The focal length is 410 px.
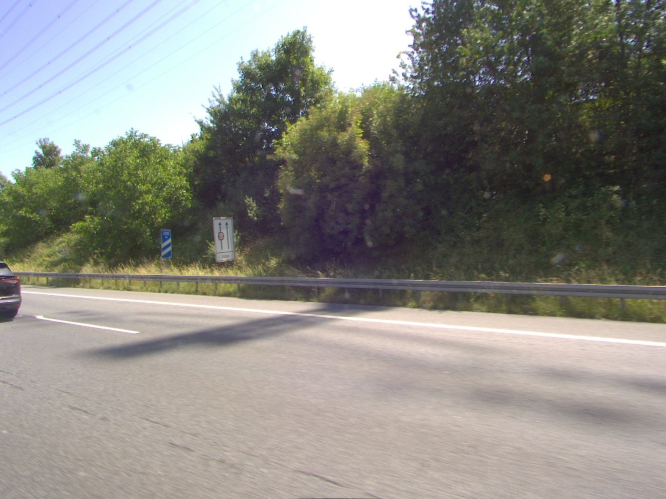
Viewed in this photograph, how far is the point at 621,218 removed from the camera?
15009 mm

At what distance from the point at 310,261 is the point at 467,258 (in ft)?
25.4

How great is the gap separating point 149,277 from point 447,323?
1632 cm

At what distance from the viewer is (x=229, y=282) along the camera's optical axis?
57.0 ft

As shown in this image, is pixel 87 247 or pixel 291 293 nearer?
pixel 291 293

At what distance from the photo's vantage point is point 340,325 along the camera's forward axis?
9.18 metres

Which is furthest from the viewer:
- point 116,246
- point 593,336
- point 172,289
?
point 116,246

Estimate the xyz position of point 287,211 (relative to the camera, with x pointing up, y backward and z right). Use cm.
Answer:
(169, -1872, -207)

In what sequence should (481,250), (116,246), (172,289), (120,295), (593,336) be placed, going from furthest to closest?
(116,246)
(172,289)
(120,295)
(481,250)
(593,336)

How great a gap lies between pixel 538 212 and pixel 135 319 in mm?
14721

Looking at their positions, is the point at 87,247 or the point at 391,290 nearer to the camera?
the point at 391,290

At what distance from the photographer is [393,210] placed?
59.3 ft

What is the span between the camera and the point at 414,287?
1294 cm

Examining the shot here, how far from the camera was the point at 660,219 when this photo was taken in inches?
572

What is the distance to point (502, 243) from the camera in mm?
16209

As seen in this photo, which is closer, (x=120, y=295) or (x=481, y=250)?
(x=481, y=250)

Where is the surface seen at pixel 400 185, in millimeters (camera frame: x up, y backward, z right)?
(2611, -17316, 2864)

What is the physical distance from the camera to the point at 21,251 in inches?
1520

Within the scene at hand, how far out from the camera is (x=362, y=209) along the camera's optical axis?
719 inches

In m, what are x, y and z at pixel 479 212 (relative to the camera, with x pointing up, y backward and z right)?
(1.57, -18.21, 6.53)

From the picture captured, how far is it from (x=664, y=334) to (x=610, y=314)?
1.89 metres

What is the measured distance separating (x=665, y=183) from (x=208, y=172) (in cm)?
2763

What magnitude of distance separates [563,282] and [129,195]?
85.6ft
